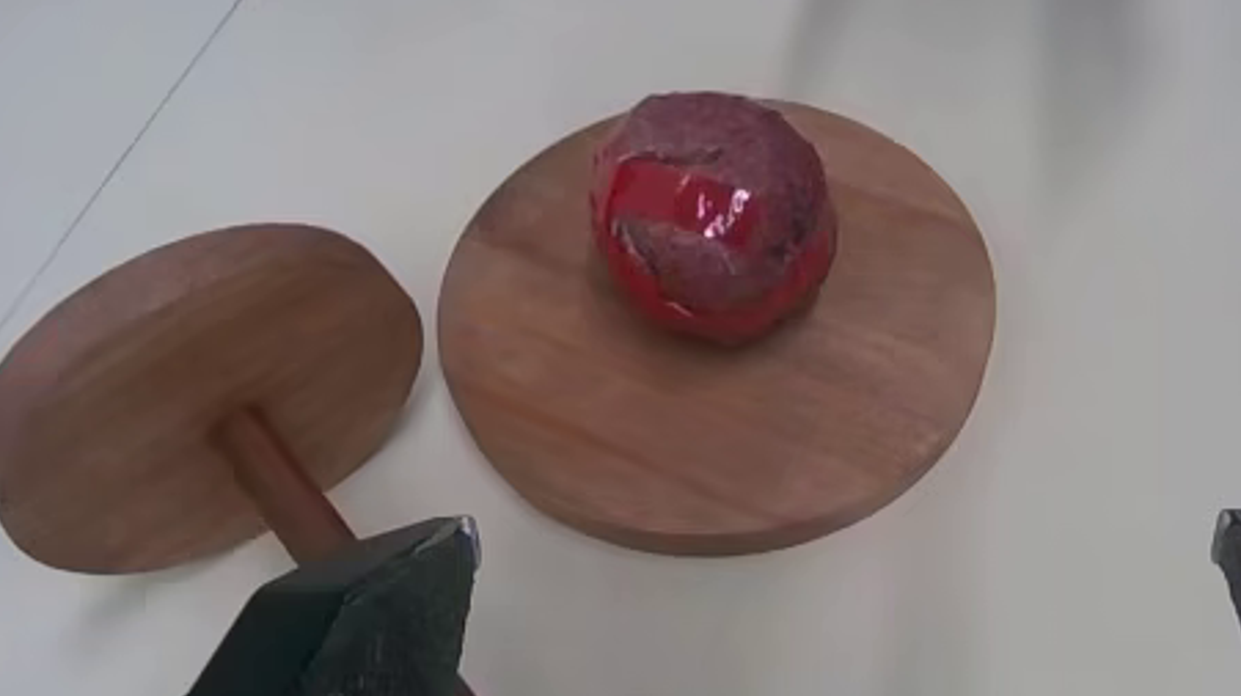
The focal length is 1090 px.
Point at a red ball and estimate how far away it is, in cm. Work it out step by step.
Pixel: (711, 191)
Endpoints: (714, 94), (714, 339)
Size in the image = 339 - 94 = 245 px
Physical size ≈ 5.3 cm
Depth = focal length × physical size / size in the image = 1090 × 5.3 / 245 = 23.6 cm
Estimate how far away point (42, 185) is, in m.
0.327
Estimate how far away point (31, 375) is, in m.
0.188
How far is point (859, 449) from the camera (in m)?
0.249
